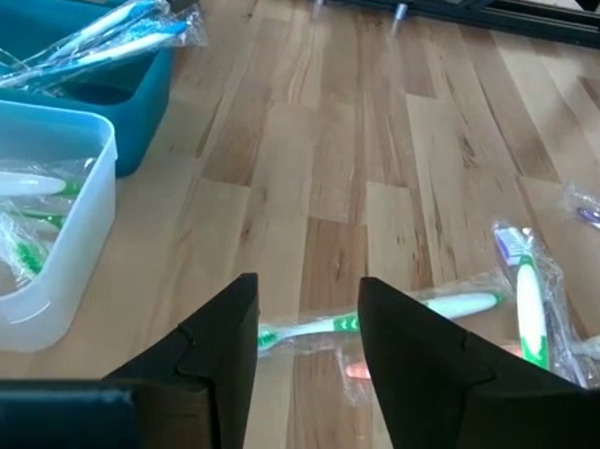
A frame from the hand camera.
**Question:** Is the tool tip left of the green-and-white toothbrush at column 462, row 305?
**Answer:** yes

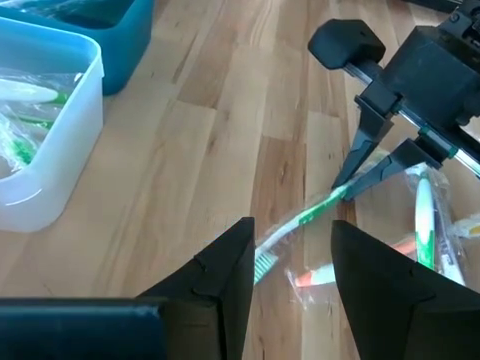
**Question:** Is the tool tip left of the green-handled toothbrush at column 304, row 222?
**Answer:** yes

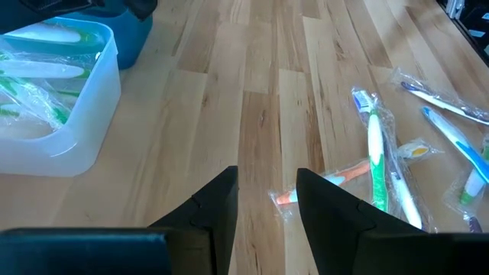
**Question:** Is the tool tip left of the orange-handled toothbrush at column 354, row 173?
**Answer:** yes

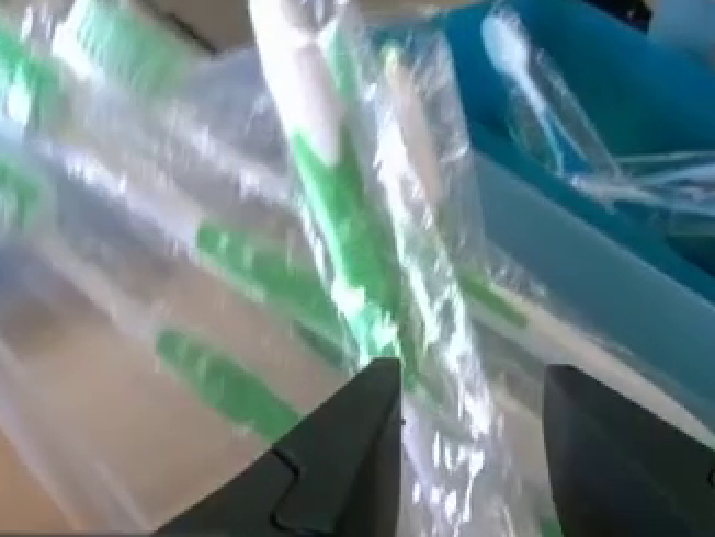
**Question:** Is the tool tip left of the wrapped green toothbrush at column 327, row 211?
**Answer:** no

